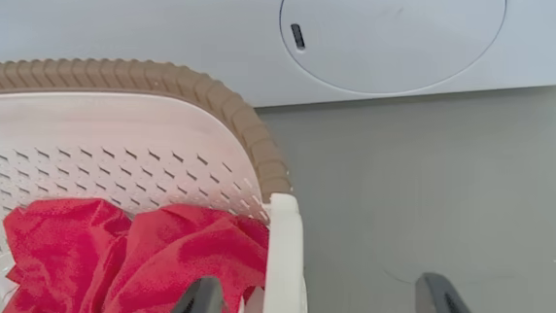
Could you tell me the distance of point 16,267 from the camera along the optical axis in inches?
11.57

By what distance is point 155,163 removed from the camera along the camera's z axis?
247 mm

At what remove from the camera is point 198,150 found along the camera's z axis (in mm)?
228

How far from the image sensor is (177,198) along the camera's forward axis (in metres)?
0.257

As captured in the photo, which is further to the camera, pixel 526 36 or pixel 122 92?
pixel 526 36

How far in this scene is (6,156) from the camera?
0.271 meters

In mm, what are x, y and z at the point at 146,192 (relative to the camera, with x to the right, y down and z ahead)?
(-71, 20, 264)

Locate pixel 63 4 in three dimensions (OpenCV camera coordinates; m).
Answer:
(-0.128, -0.089, 0.316)

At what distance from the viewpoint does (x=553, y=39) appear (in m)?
0.320

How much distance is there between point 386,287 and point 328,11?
0.586 ft

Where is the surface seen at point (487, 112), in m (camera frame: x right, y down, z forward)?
(0.157, -0.033, 0.359)

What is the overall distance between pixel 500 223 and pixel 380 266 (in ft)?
0.283

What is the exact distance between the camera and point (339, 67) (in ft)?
1.165

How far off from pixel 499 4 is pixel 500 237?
0.474ft

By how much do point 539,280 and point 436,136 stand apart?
127 millimetres

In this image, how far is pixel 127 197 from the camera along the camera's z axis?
0.889 ft

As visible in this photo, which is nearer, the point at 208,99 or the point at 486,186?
the point at 208,99

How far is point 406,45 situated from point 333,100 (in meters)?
0.075

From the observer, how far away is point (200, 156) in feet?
0.754

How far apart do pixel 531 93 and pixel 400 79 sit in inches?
3.89
